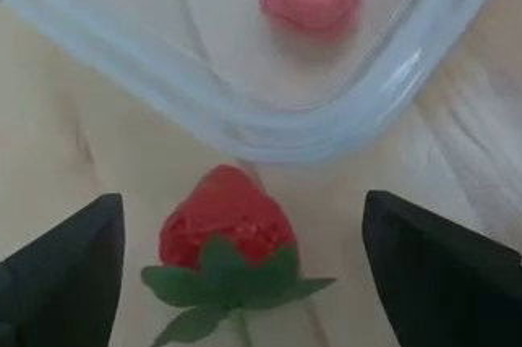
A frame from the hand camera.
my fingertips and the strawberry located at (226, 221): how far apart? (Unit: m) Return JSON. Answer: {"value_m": 0.008}
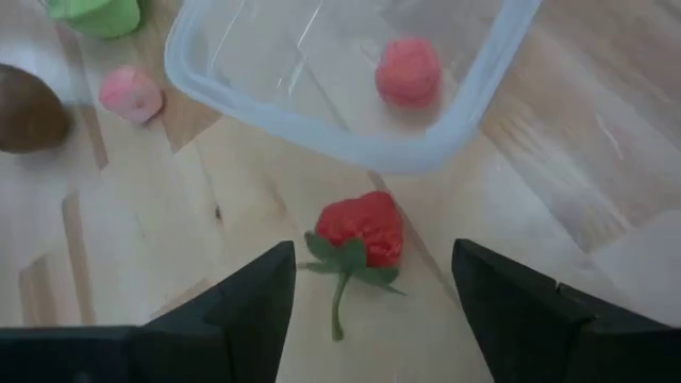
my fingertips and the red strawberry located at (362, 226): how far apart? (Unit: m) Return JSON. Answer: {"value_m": 0.013}
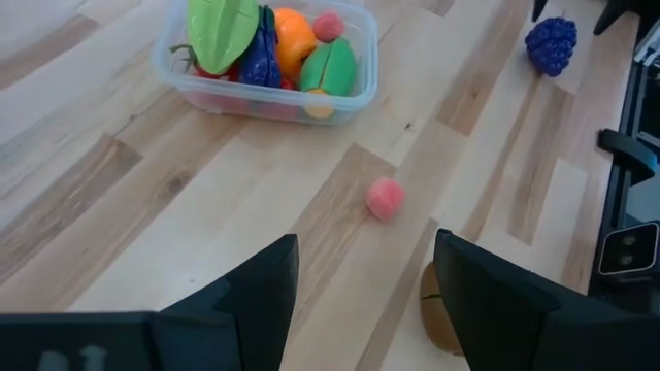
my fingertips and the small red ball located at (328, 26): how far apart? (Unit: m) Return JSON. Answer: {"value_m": 0.258}
